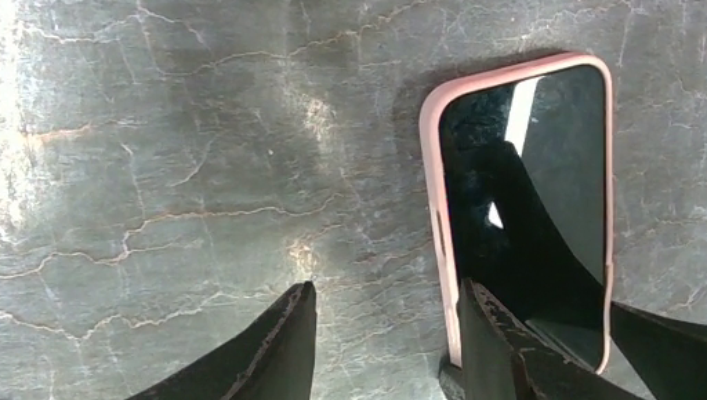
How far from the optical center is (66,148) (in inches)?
7.10

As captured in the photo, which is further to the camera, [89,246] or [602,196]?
[602,196]

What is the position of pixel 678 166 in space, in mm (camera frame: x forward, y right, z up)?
(257, 145, 15)

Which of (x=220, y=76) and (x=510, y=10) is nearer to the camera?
(x=220, y=76)

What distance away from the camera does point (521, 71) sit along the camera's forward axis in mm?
212

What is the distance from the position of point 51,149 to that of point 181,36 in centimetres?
5.0

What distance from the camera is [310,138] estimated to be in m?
0.201

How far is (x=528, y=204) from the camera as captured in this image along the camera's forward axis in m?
0.228

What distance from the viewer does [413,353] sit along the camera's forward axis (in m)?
0.245

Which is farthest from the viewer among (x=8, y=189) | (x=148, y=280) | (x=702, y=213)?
(x=702, y=213)

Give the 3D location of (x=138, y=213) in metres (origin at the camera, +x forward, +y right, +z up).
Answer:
(0.192, -0.067, -0.004)

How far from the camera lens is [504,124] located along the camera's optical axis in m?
0.214

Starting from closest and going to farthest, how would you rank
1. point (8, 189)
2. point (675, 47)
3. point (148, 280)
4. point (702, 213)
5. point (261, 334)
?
point (261, 334)
point (8, 189)
point (148, 280)
point (675, 47)
point (702, 213)

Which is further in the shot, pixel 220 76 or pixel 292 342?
pixel 220 76

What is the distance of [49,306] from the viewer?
19.3cm

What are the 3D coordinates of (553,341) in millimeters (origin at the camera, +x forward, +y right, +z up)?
(256, 88, -63)

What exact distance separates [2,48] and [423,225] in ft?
0.470

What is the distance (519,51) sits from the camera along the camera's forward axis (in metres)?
0.215

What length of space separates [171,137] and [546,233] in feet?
0.476

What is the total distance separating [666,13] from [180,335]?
22.0 cm

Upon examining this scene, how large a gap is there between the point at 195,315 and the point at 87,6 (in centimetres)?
10.3

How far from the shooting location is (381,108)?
0.674 feet

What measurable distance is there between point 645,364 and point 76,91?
0.233 meters
